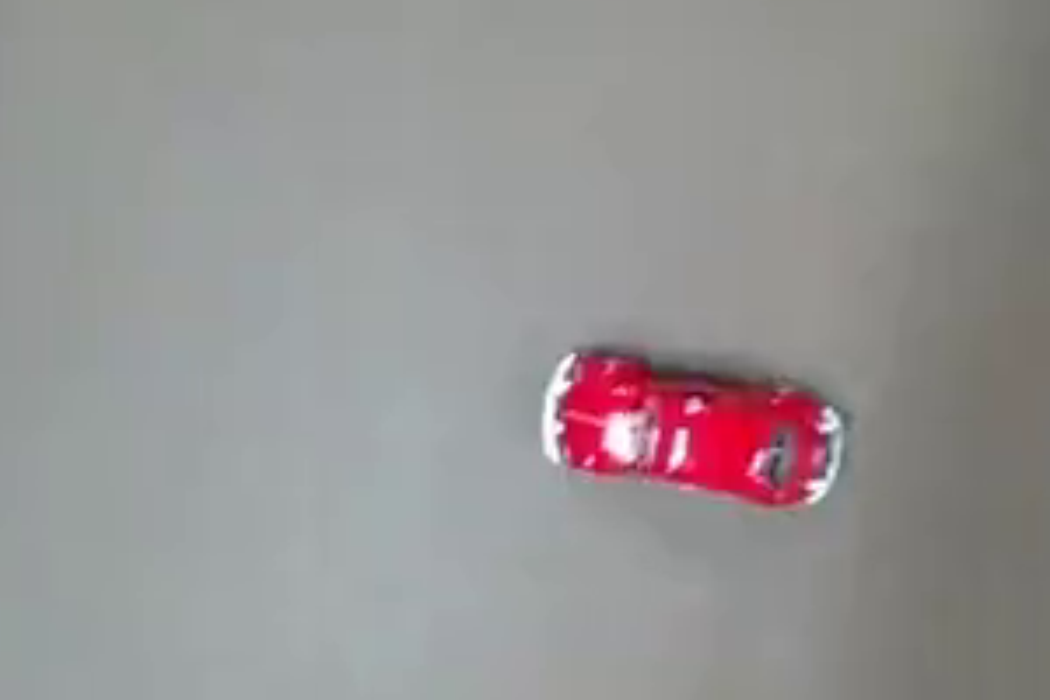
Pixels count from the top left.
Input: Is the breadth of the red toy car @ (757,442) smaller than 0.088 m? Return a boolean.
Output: true
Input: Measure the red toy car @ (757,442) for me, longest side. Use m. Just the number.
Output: 0.121
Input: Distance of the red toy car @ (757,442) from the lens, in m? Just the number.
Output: 0.524
